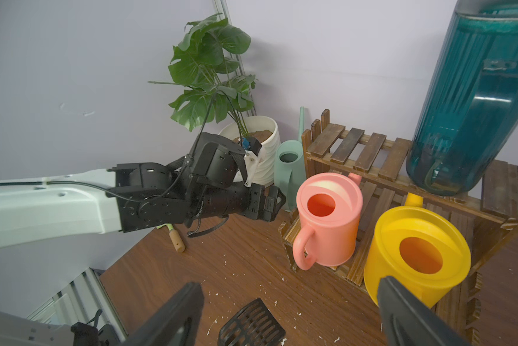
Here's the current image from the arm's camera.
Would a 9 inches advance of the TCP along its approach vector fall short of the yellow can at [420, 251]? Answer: No
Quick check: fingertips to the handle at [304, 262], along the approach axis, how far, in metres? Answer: 0.148 metres
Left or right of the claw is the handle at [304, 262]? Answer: Right
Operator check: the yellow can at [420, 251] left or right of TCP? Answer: Right
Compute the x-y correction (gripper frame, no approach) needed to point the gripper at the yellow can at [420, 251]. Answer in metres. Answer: 0.157 metres right, 0.087 metres down
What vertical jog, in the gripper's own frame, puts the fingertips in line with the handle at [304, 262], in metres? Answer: 0.149 metres down
